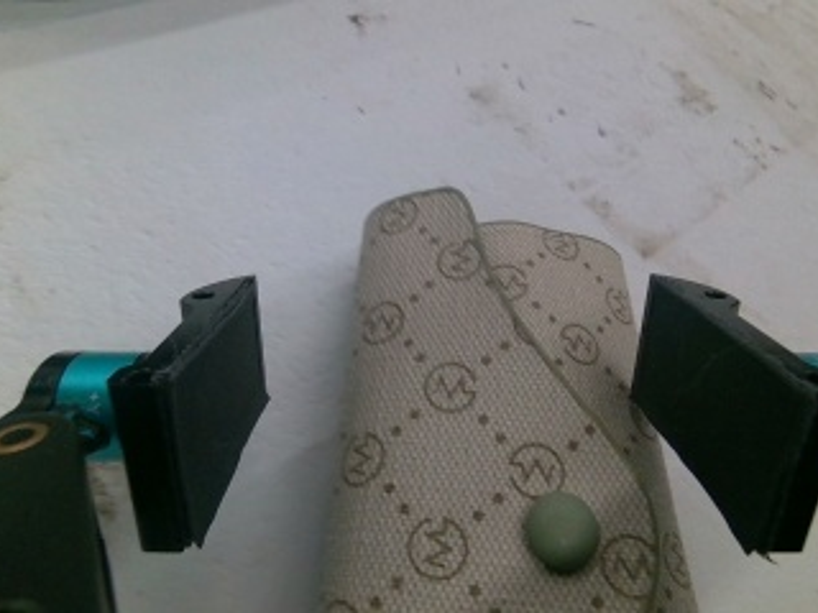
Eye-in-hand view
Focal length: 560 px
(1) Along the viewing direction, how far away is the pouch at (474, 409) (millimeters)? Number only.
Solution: 100
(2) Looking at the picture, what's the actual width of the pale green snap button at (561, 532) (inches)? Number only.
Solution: 0.5
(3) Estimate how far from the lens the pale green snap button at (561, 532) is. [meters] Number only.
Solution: 0.088
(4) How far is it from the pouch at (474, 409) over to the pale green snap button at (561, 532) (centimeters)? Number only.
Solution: 2.4
